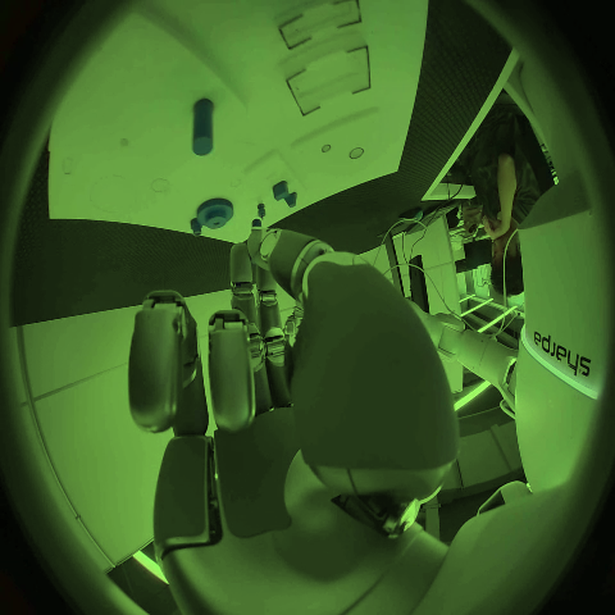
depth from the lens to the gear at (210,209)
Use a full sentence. In this image, the depth of the gear at (210,209) is roughly 23.2 cm.
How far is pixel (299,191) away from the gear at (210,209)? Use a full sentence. The straight-line distance between pixel (299,191) and the gear at (210,209) is 15.2 cm.
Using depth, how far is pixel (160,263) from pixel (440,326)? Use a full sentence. The distance of pixel (160,263) from pixel (440,326) is about 73.3 cm.
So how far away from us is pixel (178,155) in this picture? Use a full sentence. The distance between the lens and pixel (178,155) is 12.8 cm.
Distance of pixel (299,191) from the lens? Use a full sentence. As far as I can tell, pixel (299,191) is 28.0 cm from the camera.
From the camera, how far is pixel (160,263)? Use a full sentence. Pixel (160,263) is at a depth of 35.1 cm.
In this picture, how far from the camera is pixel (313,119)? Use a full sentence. From where the picture was taken, pixel (313,119) is about 14.5 cm away.
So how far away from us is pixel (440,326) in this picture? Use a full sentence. Measured from the camera, pixel (440,326) is 35.9 cm away.
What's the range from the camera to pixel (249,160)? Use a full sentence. The camera sees pixel (249,160) at a depth of 18.1 cm.
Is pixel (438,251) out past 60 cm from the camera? Yep.
